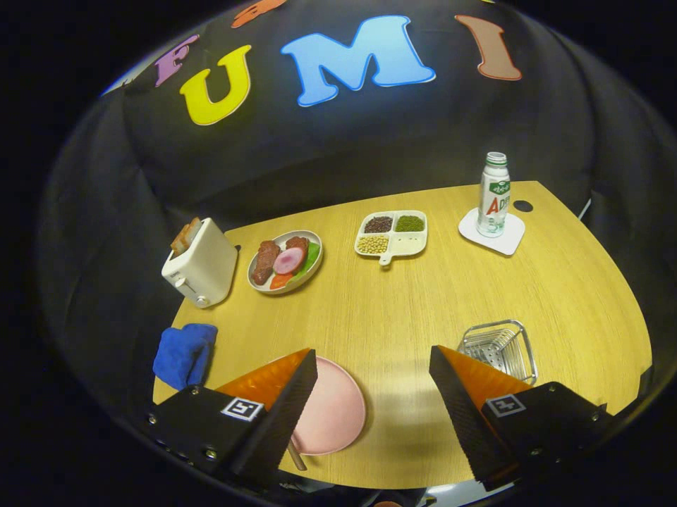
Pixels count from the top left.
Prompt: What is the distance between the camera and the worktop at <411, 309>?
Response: 0.354 metres

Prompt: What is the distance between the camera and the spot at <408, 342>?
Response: 0.308 metres

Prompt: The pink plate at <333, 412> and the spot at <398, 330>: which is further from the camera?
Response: The spot at <398, 330>

